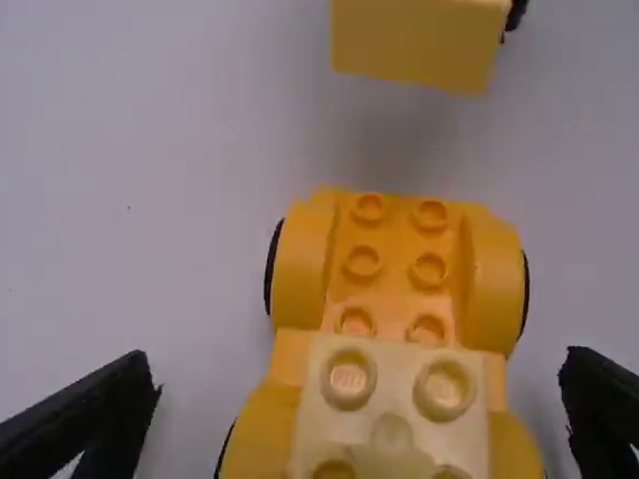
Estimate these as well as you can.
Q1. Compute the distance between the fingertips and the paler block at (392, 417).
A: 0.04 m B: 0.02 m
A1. B

